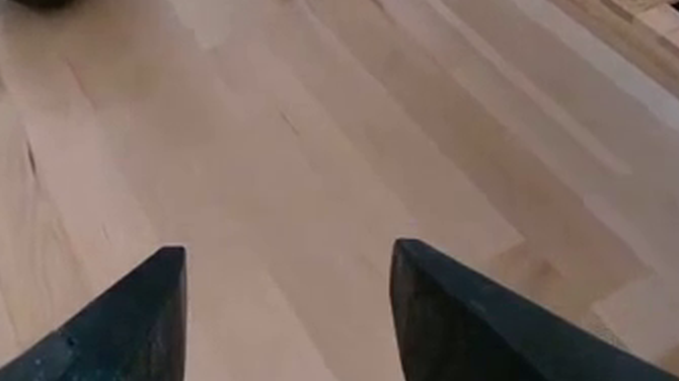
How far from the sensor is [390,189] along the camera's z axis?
16.52 inches

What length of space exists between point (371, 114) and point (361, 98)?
0.016 metres

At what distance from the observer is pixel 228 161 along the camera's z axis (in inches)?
16.56

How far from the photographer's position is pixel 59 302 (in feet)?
1.152

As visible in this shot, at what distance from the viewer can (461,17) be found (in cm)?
52.3

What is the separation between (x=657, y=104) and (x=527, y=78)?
84 mm

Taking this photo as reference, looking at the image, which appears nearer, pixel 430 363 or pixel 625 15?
pixel 430 363

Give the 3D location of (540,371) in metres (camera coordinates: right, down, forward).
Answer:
(0.019, 0.018, 0.070)

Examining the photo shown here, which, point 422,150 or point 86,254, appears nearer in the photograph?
point 86,254

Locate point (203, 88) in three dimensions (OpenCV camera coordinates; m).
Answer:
(-0.097, -0.073, 0.457)

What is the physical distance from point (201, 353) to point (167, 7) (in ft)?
0.956

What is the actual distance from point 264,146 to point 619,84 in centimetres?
25.2

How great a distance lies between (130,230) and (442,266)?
1.041 feet

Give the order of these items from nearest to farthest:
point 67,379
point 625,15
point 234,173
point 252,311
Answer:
1. point 67,379
2. point 625,15
3. point 252,311
4. point 234,173

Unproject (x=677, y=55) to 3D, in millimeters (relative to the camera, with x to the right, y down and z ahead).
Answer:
(121, -50, 262)

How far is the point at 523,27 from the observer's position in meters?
0.521

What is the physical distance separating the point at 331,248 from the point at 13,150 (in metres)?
0.220

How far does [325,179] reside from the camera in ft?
1.375

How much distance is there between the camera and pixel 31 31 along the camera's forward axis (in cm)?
47.9

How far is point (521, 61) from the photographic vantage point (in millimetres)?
498

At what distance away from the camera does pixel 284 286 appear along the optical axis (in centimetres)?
37.3

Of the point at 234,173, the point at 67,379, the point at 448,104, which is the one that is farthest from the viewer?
the point at 448,104
